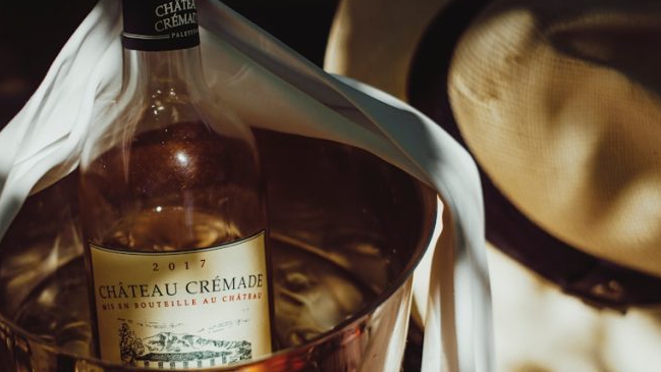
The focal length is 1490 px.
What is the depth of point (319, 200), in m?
0.752
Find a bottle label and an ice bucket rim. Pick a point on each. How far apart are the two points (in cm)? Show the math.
Bottle label: pixel (182, 305), depth ≈ 63.1 cm
Ice bucket rim: pixel (288, 352), depth ≈ 57.7 cm
Offset in the image plane ≈ 4.6 cm
Depth offset = 63.1 - 57.7 = 5.4 cm
Straight-line distance = √(offset in the image plane² + depth offset²) = √(4.6² + 5.4²) = 7.1 cm
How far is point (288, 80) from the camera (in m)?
0.656
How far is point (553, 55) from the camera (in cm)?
71.6
